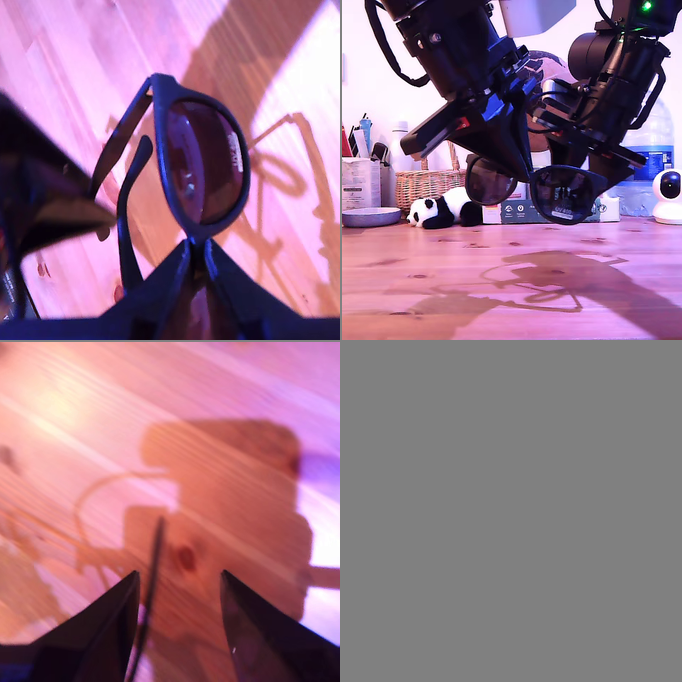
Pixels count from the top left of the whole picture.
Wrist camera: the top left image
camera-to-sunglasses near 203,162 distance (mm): 142
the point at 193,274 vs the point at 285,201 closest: point at 193,274
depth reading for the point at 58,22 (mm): 353
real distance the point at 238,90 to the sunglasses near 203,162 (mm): 112
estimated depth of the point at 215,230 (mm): 132
